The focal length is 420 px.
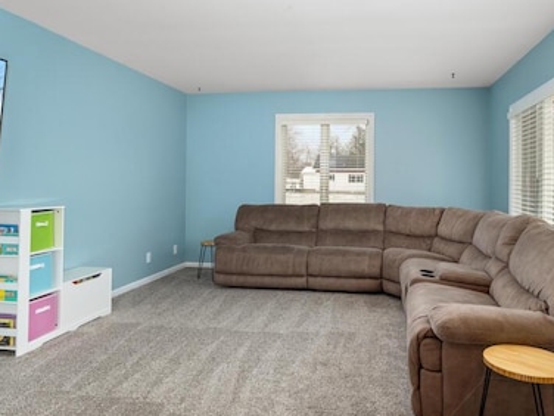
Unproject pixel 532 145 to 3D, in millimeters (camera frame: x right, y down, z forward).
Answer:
(2498, -612, 3791)

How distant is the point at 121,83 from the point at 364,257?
3.26 meters

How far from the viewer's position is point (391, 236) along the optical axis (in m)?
5.02

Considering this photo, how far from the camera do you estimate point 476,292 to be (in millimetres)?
2993

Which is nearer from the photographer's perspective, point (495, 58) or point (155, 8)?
point (155, 8)

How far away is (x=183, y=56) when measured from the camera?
427 cm

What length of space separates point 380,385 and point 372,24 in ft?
8.62

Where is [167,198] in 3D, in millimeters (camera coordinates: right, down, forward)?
(-1410, -142, 5622)

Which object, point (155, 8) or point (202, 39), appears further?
point (202, 39)

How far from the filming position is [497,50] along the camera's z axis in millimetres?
3720

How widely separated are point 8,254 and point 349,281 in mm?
3104

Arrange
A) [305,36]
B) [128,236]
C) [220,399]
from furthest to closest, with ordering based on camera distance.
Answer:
[128,236]
[305,36]
[220,399]

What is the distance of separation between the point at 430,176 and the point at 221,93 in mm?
3143

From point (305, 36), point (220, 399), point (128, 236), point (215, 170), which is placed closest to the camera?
point (220, 399)

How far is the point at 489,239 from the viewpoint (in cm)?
337

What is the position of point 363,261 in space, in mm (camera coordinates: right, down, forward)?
(973, 589, 4589)

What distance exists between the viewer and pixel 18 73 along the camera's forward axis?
3365mm

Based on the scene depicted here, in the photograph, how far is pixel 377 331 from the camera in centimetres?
340

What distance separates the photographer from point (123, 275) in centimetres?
475

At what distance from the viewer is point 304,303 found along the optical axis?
426cm

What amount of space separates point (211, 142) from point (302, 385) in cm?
416

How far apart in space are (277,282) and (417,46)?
291 centimetres

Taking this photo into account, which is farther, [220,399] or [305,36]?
[305,36]
